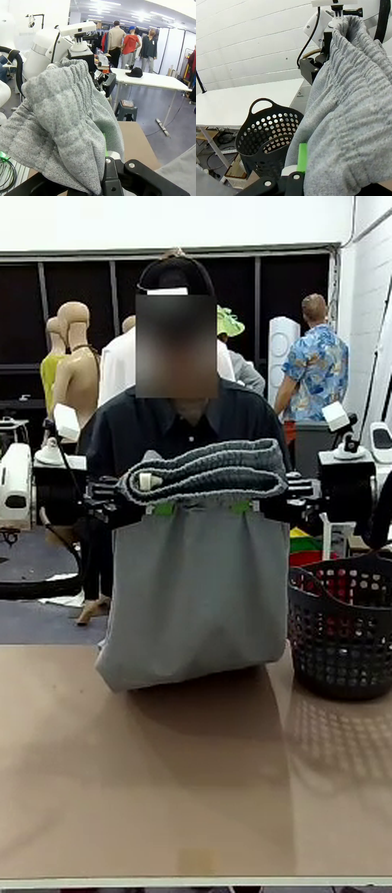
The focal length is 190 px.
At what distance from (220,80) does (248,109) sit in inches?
40.90

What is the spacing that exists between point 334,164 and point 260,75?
6.050 feet

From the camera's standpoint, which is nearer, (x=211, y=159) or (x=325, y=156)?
(x=325, y=156)

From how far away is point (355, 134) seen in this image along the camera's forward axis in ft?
0.257

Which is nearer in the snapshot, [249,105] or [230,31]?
[249,105]

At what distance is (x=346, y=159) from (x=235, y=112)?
46.51 inches

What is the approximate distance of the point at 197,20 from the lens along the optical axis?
5.711 ft

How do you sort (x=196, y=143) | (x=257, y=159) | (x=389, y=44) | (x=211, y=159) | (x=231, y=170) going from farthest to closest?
(x=196, y=143) → (x=211, y=159) → (x=231, y=170) → (x=389, y=44) → (x=257, y=159)

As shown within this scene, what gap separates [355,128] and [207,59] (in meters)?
2.168

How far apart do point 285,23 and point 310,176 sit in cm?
165.9

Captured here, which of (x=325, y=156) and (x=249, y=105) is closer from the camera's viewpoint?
(x=325, y=156)

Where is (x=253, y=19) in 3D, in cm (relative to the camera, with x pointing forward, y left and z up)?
(162.4, 37.5, 73.6)

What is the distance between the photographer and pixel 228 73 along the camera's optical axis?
1.963 m

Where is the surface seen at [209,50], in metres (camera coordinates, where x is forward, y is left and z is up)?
(1.885, 0.932, 0.523)

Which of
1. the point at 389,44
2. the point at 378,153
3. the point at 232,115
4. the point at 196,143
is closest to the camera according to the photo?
the point at 378,153

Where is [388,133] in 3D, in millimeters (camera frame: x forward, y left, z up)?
(71, -40, -15)

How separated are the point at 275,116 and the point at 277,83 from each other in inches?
30.82

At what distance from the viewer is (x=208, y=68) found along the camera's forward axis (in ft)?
6.551

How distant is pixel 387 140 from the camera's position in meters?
0.070

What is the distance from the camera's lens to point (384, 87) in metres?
0.081

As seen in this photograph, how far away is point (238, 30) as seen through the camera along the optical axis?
5.596ft

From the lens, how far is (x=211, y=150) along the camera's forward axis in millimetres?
2347

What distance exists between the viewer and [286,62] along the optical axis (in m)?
1.744
